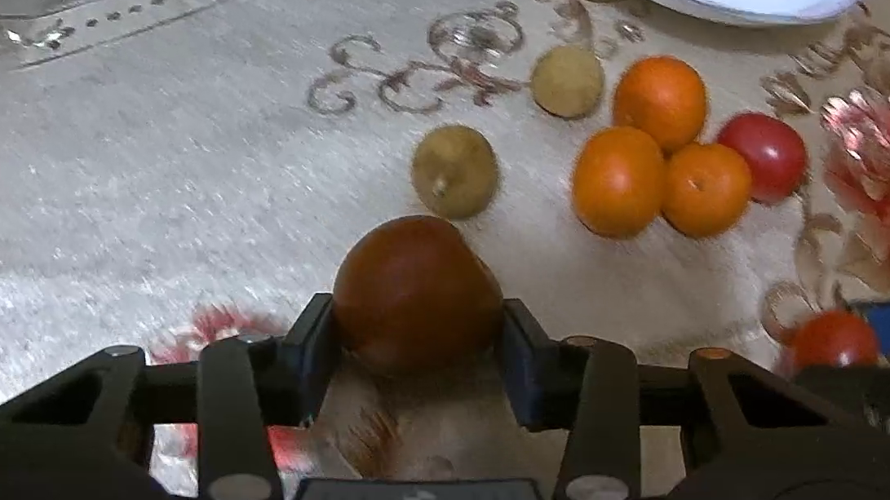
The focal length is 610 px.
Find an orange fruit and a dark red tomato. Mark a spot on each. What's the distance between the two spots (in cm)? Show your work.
Orange fruit: pixel (617, 182), depth ≈ 17.0 cm
Dark red tomato: pixel (772, 149), depth ≈ 17.7 cm
Gap in the image plane ≈ 6.0 cm
Depth gap = 17.7 − 17.0 = 0.7 cm
Distance = √(gap in the image plane² + depth gap²) = √(6.0² + 0.7²) = 6.0 cm
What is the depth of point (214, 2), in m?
0.237
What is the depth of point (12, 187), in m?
0.181
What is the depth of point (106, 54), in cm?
21.9
